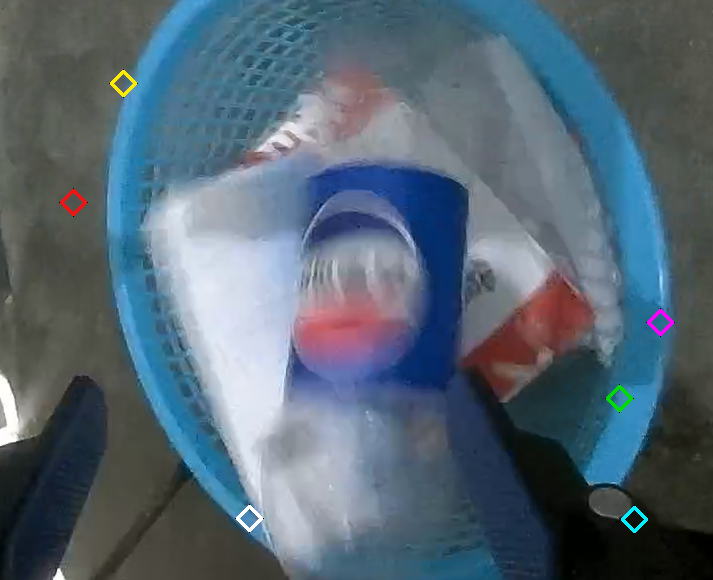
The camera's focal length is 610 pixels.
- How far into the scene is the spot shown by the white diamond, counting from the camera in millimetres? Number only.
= 266
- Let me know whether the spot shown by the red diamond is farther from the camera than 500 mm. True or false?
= True.
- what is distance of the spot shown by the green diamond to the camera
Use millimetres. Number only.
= 156
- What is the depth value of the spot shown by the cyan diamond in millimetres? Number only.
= 79
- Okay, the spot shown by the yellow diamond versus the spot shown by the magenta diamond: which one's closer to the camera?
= spot shown by the magenta diamond
